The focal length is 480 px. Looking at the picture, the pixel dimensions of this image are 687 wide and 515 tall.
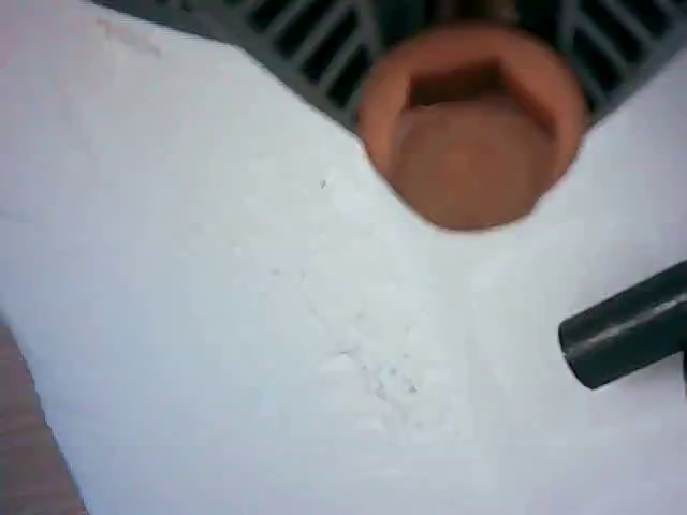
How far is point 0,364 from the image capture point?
0.216 meters

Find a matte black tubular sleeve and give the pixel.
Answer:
[628, 336]

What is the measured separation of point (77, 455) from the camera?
0.209 m

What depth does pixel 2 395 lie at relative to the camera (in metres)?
0.212

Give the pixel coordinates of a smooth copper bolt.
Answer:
(471, 122)
